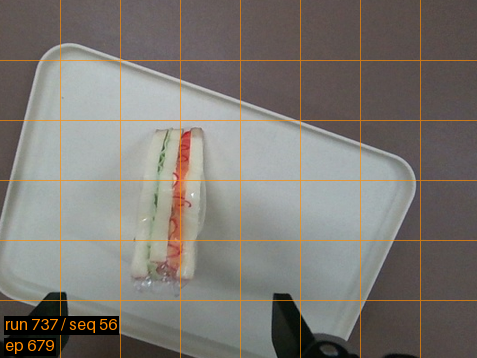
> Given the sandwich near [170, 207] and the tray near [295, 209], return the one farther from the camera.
Comparing the sandwich near [170, 207] with the tray near [295, 209], the object at greater depth is the tray.
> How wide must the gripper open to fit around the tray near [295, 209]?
The tray near [295, 209] is approximately 268mm in width.
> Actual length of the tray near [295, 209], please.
The true length of the tray near [295, 209], not its pixel size, is 382mm.
